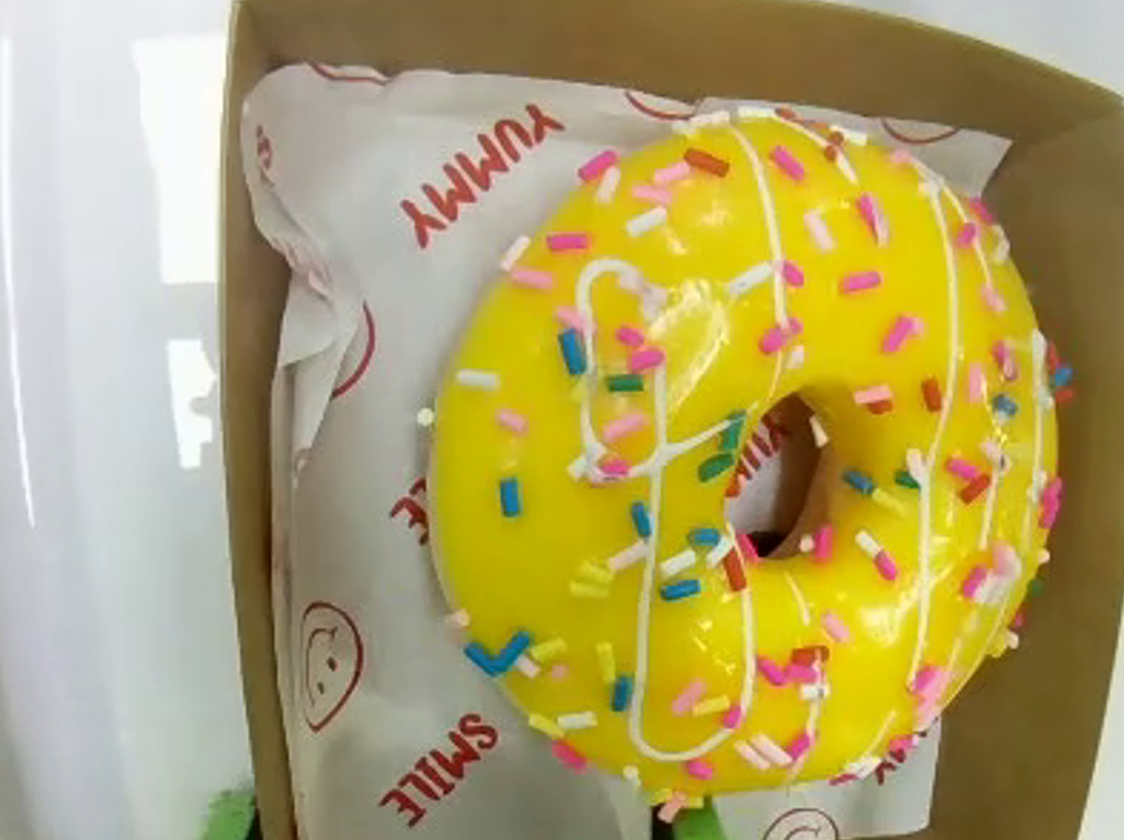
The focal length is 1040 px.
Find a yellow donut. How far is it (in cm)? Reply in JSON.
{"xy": [736, 267], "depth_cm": 11.3}
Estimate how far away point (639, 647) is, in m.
0.122
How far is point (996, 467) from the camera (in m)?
0.126
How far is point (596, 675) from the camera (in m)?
0.124
